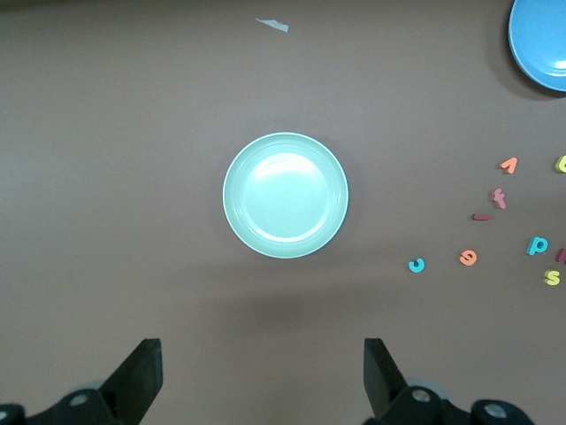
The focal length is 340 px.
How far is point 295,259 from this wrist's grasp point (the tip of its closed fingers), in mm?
408

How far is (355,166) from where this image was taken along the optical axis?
0.554m

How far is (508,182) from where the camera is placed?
551 millimetres

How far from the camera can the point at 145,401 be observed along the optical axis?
0.429 ft

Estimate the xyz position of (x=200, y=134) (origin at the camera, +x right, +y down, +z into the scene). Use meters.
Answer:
(-0.138, -0.133, 0.555)

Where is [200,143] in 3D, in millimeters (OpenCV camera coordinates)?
(-139, -118, 557)

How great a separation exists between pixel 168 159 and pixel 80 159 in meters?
0.147

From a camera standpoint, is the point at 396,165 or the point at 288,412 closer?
the point at 396,165

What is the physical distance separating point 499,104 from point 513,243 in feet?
0.737

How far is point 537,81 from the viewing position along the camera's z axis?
1.700ft

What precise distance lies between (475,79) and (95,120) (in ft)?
2.013

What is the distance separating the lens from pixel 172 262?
1.891 ft

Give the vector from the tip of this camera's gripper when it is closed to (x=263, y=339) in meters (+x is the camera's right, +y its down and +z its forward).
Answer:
(-0.028, 0.148, 0.421)

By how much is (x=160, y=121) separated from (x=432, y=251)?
0.494 meters

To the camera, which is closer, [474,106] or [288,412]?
[474,106]

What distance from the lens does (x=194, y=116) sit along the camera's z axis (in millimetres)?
552

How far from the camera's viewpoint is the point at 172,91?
1.803 ft

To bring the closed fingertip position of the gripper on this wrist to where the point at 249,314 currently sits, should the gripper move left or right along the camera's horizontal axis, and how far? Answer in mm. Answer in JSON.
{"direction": "left", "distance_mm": 51}

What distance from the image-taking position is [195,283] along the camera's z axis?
57.9 centimetres

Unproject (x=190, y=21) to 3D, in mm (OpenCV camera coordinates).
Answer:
(-151, -308, 539)

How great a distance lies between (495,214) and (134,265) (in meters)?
0.605

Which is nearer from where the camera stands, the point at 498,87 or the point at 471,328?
the point at 498,87

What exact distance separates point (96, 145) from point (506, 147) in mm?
666

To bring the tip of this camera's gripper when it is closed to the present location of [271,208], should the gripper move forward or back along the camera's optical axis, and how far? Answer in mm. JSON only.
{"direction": "forward", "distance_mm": 392}

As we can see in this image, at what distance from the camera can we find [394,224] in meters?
0.562
